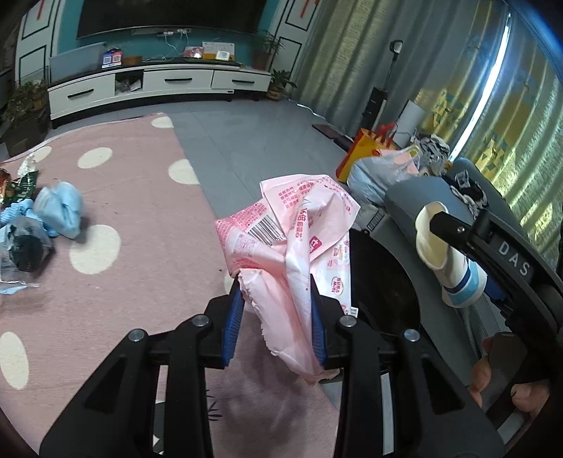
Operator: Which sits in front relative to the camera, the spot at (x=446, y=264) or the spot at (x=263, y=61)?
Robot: The spot at (x=446, y=264).
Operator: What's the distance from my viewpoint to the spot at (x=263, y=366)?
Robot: 6.6 inches.
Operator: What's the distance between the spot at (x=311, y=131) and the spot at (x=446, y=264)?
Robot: 75.3 inches.
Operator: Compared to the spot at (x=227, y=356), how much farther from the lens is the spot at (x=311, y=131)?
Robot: 67.9 inches.
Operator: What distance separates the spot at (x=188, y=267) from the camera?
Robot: 8.4 inches.
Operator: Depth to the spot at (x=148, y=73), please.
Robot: 45.5 inches.
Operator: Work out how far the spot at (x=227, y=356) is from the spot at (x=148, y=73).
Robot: 75.3 inches.
